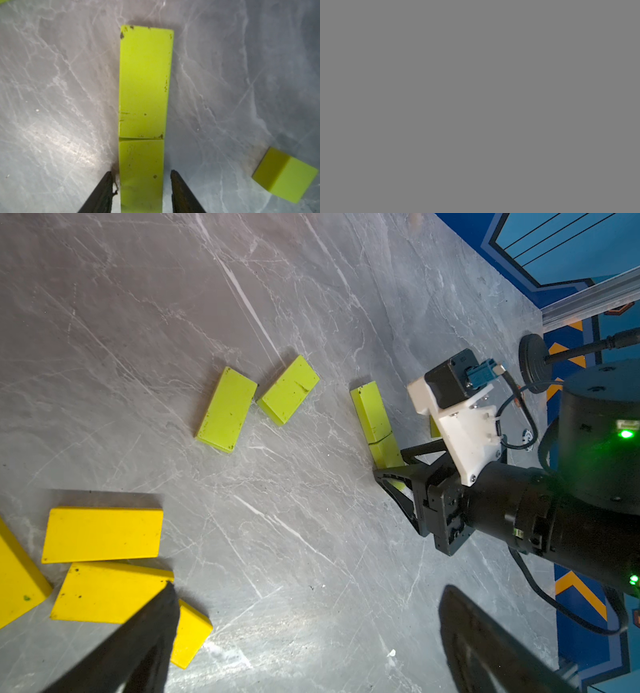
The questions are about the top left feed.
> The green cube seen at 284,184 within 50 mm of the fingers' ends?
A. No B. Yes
A.
